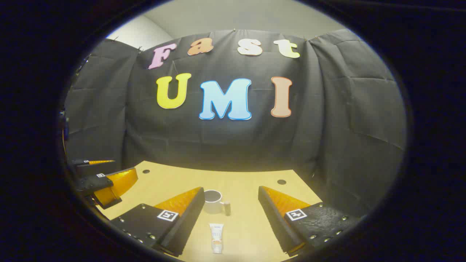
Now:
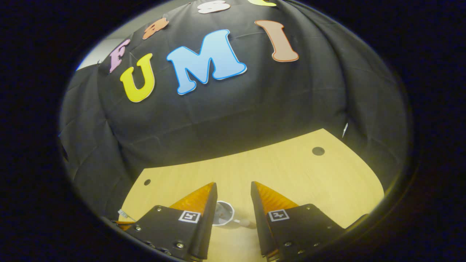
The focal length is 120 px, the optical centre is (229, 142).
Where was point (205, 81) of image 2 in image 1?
[221, 116]
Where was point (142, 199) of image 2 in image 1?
[139, 183]
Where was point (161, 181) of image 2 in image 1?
[159, 174]
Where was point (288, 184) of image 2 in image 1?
[252, 195]
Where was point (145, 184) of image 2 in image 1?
[143, 172]
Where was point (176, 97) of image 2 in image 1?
[196, 119]
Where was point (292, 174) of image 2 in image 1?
[257, 191]
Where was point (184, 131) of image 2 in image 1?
[191, 145]
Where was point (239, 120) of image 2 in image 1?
[233, 150]
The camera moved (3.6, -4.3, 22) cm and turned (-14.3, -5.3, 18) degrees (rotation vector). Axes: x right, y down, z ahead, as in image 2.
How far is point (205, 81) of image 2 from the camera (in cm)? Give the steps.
Match in image 1: (221, 116)
Lens distortion: too large to triangulate
Estimated depth ≈ 45.3 cm
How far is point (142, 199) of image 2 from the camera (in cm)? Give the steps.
Match in image 1: (139, 183)
Lens distortion: too large to triangulate
Estimated depth ≈ 35.5 cm
